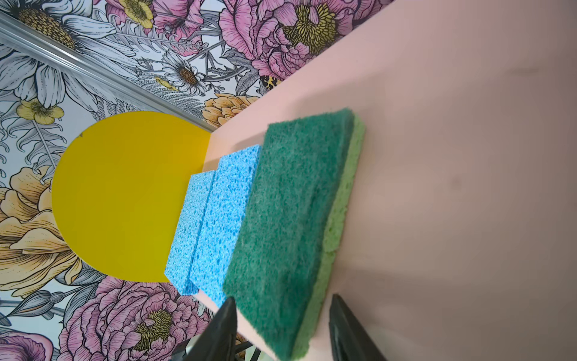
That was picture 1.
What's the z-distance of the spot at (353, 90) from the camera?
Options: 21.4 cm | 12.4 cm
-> 12.4 cm
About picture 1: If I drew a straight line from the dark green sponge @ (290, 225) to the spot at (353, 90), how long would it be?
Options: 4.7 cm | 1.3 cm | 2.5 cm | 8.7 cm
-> 8.7 cm
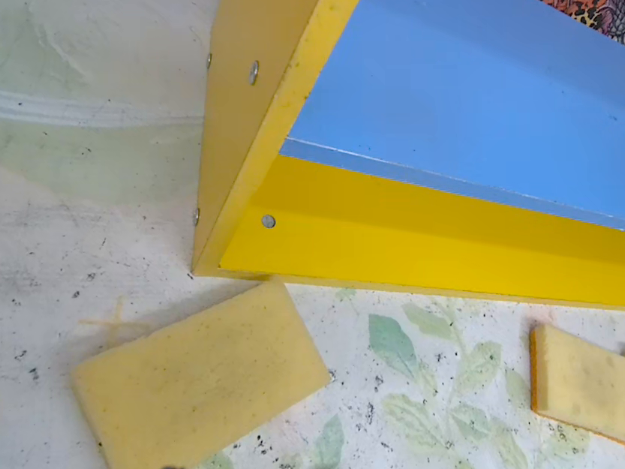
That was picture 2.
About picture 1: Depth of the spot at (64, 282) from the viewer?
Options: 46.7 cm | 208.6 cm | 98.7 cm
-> 46.7 cm
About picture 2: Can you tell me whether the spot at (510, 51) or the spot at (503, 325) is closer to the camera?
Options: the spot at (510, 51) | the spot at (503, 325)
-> the spot at (510, 51)
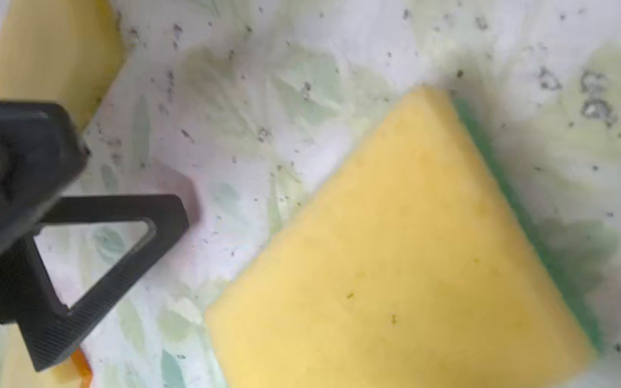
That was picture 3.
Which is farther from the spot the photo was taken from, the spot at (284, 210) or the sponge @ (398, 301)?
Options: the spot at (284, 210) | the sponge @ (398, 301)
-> the spot at (284, 210)
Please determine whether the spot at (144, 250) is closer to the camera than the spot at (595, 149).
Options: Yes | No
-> No
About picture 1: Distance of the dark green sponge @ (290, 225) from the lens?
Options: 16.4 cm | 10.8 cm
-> 10.8 cm
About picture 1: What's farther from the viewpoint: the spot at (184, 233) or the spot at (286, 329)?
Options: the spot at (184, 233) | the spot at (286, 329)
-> the spot at (184, 233)
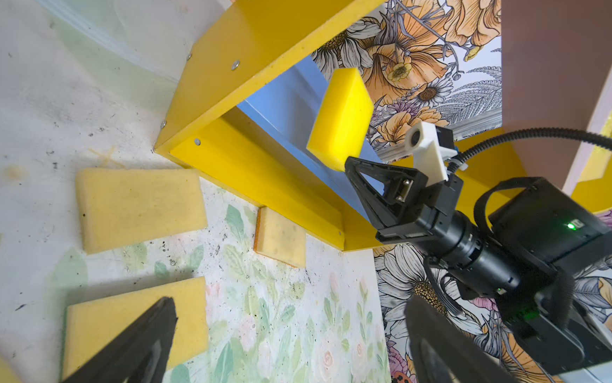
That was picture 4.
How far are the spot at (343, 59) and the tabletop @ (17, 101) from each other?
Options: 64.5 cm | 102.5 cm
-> 64.5 cm
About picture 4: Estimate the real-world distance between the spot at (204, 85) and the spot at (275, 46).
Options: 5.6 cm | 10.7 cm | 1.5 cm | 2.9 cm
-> 10.7 cm
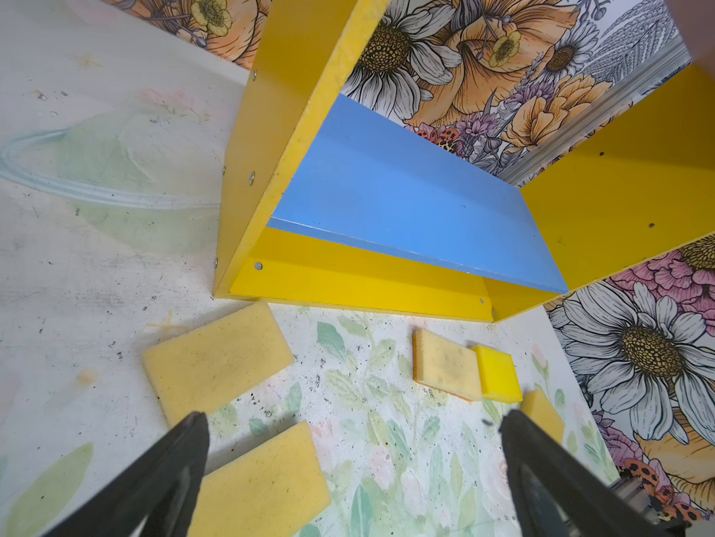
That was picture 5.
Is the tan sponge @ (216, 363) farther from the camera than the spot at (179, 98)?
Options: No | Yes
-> No
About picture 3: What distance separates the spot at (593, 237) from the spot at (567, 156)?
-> 1.9 cm
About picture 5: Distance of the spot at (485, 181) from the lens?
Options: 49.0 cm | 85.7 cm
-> 49.0 cm
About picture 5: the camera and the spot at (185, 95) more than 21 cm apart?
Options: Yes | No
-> Yes
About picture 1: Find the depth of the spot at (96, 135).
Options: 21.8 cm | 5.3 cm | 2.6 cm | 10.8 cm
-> 21.8 cm
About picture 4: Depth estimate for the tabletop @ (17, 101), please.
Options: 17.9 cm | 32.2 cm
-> 17.9 cm
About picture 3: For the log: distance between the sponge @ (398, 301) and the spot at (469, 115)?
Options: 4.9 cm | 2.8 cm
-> 4.9 cm
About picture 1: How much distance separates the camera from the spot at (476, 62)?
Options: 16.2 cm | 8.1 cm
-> 8.1 cm
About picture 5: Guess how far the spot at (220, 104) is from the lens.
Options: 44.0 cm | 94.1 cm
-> 44.0 cm
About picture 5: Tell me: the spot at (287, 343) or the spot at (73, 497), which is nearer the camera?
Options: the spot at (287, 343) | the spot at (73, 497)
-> the spot at (73, 497)
